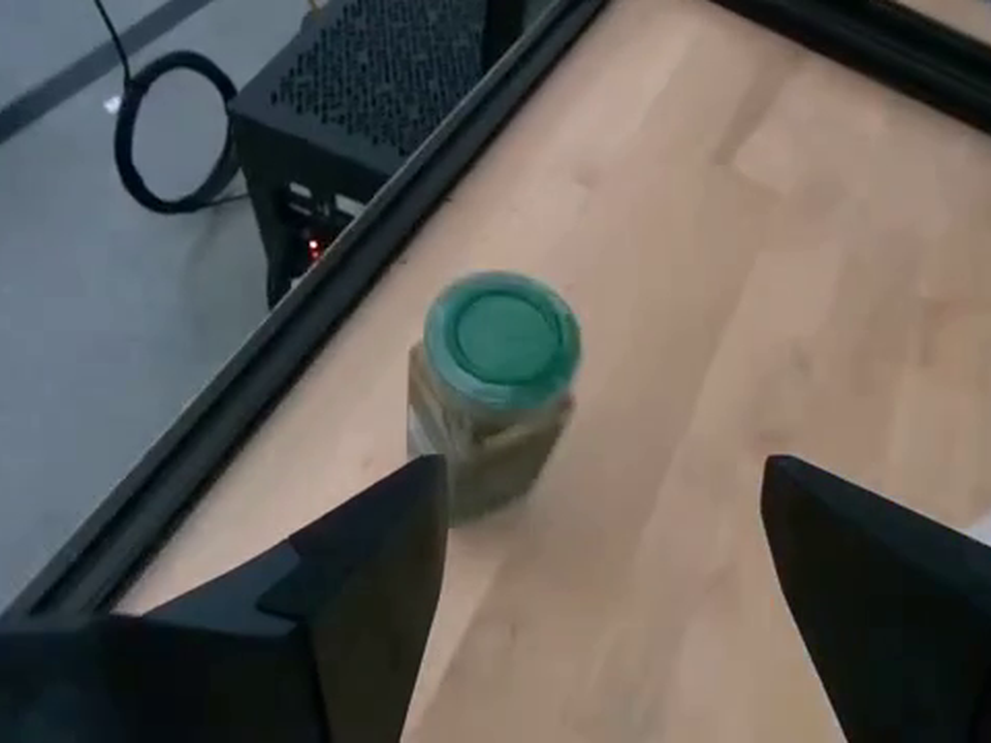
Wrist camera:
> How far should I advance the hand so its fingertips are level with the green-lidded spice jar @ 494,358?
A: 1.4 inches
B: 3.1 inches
B
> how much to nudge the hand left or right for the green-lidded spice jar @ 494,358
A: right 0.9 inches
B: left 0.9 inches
B
